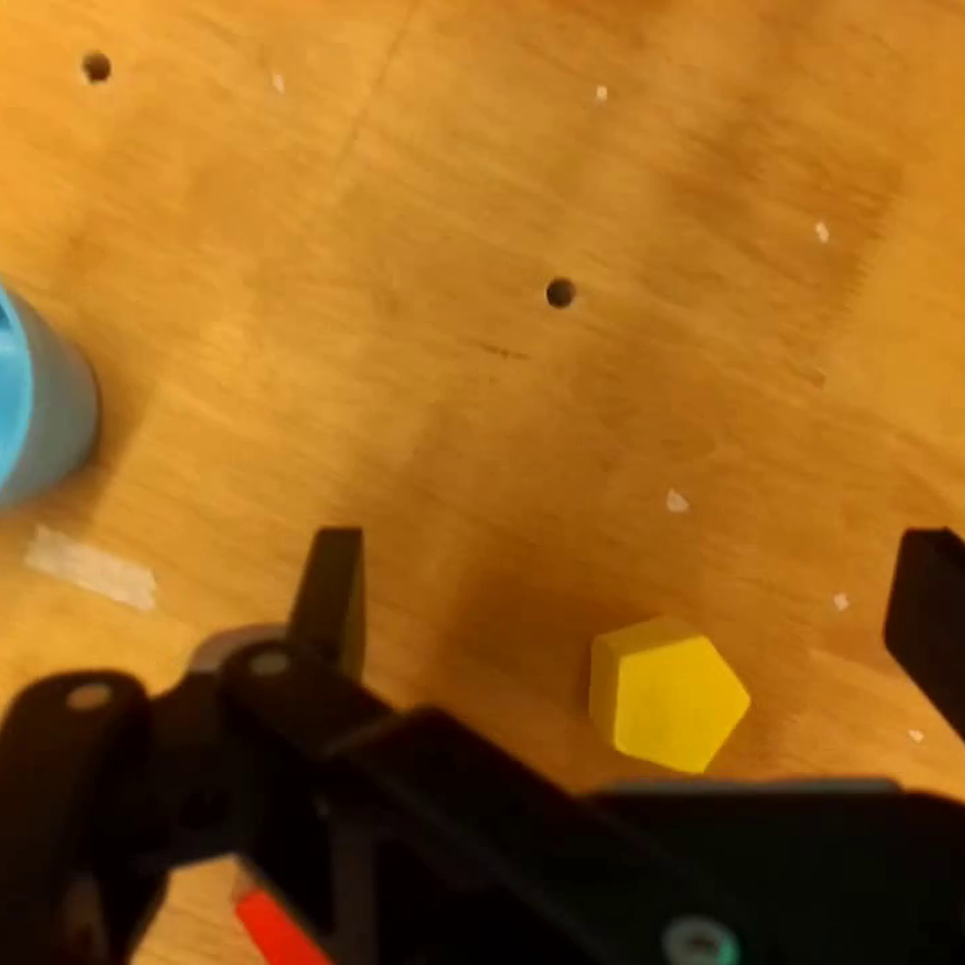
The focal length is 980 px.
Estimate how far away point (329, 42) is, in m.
0.321
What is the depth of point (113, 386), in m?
0.316
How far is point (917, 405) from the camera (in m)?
0.324
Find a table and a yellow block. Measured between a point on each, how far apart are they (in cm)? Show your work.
Table: at (405, 337), depth: about 32.0 cm
Yellow block: at (680, 705), depth: about 27.8 cm
Gap across the image: about 13.7 cm
Depth gap = 32.0 - 27.8 = 4.2 cm
Straight-line distance = sqrt(gap across the image^2 + depth gap^2) = sqrt(13.7^2 + 4.2^2) = 14.3 cm
